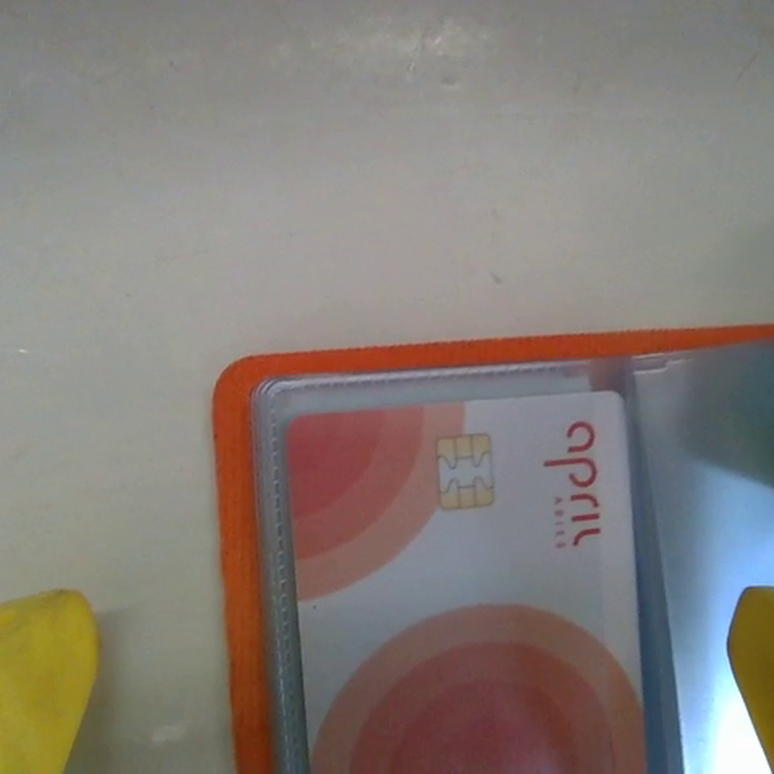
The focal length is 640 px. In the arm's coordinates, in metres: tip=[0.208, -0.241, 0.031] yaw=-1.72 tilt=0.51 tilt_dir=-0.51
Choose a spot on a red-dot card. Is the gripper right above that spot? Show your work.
Red-dot card: at (466, 568)
Where the gripper would land: (403, 608)
Error right in the picture ≈ 0.010 m
Error up in the picture ≈ 0.006 m
Picture right, in the arm's axes = (cos(yaw), sin(yaw)) = (cos(-1.72), sin(-1.72)) = (-0.149, -0.989)
Picture up, in the arm's axes = (-sin(yaw), cos(yaw)) = (0.989, -0.149)
Move = error right · picture right + error up · picture up = 0.010 · (-0.149, -0.989) + 0.006 · (0.989, -0.149) = (0.004, -0.011) m
Target = tip + move = (0.208, -0.241) + (0.004, -0.011) = (0.212, -0.252) m
Length of the move = √(0.004² + (-0.011)²) = 0.012 m
Lined up (within 0.02 m)? 0.012 < 0.02, so yes
